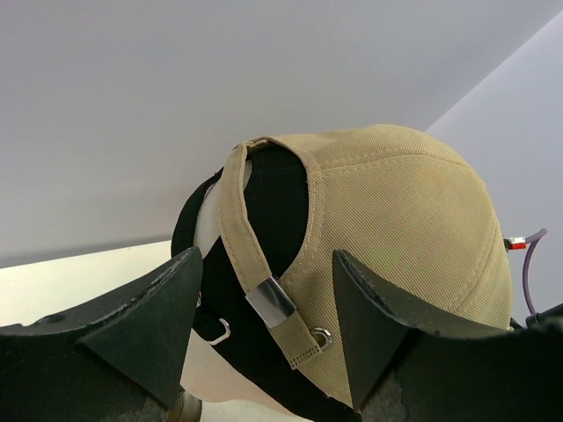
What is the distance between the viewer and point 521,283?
0.790 meters

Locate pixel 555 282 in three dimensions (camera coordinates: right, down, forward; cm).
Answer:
(61.2, 15.0, 75.8)

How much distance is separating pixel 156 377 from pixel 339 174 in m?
0.111

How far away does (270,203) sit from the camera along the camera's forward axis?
0.164 m

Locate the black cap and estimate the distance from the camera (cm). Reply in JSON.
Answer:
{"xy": [274, 197], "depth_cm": 16.5}

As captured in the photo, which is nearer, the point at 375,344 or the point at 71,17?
the point at 375,344

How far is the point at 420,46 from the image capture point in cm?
56.4

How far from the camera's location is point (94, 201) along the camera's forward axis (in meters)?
0.463

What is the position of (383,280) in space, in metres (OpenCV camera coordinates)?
(0.032, 0.020, 0.105)

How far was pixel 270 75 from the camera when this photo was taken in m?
0.438

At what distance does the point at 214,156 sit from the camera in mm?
523

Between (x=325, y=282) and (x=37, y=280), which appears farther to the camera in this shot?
(x=37, y=280)

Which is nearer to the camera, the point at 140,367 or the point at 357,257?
the point at 140,367

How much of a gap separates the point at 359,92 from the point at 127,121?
1.257 feet

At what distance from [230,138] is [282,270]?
386mm

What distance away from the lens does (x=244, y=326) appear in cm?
16.9

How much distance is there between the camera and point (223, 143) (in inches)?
20.08

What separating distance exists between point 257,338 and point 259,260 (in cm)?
4.1
